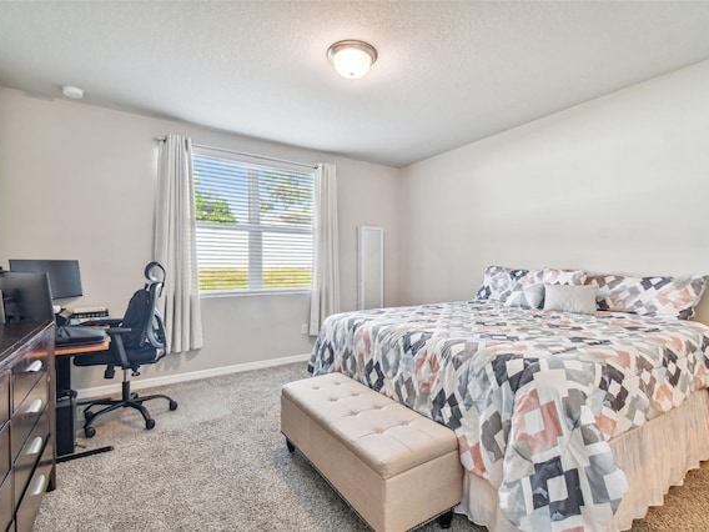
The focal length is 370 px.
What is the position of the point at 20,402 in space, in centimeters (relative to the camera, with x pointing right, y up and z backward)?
(-121, -50, -138)

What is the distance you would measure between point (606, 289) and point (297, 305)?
315 centimetres

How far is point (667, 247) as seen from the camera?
8.68 ft

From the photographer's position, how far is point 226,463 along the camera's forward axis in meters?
2.17

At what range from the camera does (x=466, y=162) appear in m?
4.31

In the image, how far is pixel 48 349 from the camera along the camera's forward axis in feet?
6.19

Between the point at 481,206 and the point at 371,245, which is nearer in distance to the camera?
the point at 481,206

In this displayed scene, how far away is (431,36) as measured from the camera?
2251 mm

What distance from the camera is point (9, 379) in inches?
50.0

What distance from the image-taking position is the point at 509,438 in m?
1.36

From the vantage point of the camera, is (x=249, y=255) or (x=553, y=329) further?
(x=249, y=255)

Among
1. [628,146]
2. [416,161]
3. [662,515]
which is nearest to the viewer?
[662,515]

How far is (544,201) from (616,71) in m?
1.18

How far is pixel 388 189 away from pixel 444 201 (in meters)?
0.95

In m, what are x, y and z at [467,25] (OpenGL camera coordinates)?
(0.67, 1.43, -2.14)

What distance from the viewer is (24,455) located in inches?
56.1

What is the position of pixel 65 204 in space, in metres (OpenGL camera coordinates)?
(-2.47, 0.53, -3.25)

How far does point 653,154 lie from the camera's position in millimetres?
2727

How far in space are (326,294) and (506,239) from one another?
85.1 inches

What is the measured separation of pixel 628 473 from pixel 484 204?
305 centimetres

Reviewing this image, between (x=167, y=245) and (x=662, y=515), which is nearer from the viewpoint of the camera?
(x=662, y=515)

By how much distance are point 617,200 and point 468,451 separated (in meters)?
2.57

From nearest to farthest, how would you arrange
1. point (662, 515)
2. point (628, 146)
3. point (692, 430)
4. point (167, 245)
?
point (662, 515) < point (692, 430) < point (628, 146) < point (167, 245)
